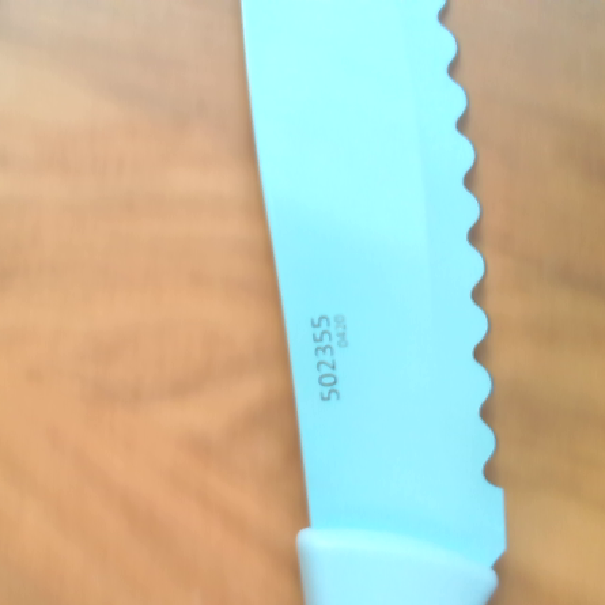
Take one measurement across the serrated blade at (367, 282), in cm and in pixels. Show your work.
Physical span ≈ 3.5 cm
Opposite edges: (280, 293), (481, 269)
Span in pixels = sqrt((481 - 280)^2 + (293 - 269)^2) = 202 px
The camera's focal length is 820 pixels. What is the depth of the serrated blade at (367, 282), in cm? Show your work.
Depth = focal length * physical span / span in pixels = 820 * 3.5 / 202 = 14.2 cm
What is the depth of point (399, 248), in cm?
14.4
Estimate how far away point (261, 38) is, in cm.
14.7
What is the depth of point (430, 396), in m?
0.14
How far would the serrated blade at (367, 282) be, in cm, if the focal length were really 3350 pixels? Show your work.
Depth = focal length * physical span / span in pixels = 3350 * 3.5 / 202 = 58.0 cm
